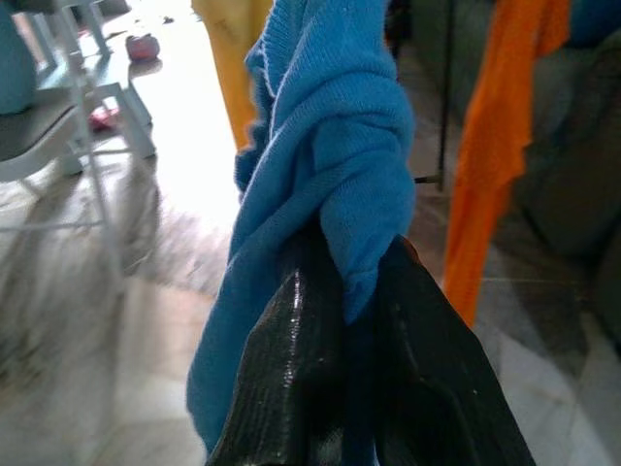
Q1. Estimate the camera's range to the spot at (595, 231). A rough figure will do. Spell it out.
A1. eighty-one centimetres

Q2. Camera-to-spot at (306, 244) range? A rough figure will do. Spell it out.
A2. eight centimetres

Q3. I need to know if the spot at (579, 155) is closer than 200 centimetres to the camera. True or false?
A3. true

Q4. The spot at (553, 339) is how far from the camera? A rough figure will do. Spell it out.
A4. eighty-two centimetres

